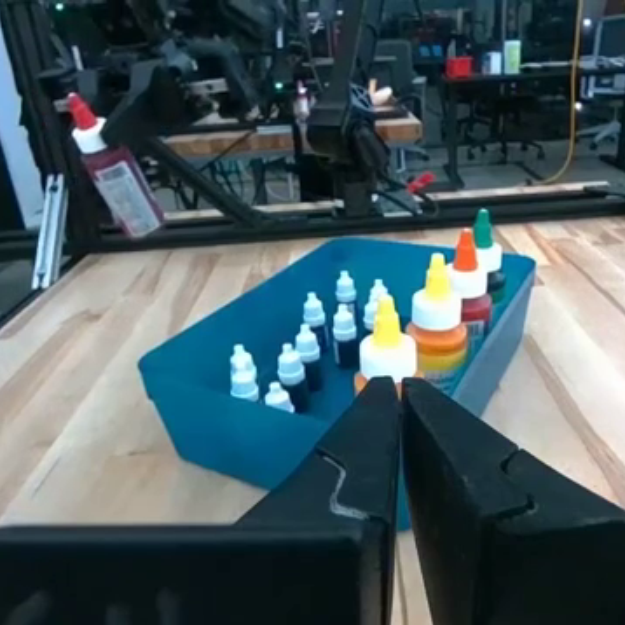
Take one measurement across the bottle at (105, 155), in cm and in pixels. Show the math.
Real size ~ 11.4 cm
Edge pixels: (71, 93), (149, 233)
Size in pixels = sqrt((149 - 71)**2 + (233 - 93)**2) = 160 px
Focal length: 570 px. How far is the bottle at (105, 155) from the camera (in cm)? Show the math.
Depth = focal length * real size / size in pixels = 570 * 11.4 / 160 = 40.6 cm
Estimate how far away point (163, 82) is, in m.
0.442
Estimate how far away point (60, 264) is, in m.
0.699
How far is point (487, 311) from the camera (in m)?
0.344
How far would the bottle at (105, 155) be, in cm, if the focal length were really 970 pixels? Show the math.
Depth = focal length * real size / size in pixels = 970 * 11.4 / 160 = 69.1 cm
